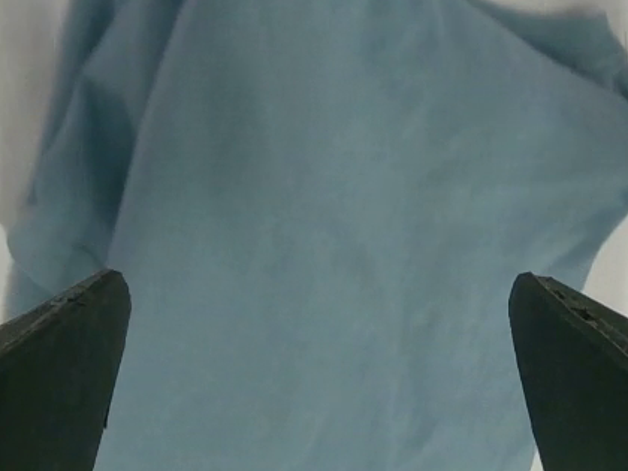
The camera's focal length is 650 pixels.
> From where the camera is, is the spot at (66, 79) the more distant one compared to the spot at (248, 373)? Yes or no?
no
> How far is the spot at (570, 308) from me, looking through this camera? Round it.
11 cm
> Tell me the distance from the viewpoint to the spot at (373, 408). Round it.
30 cm
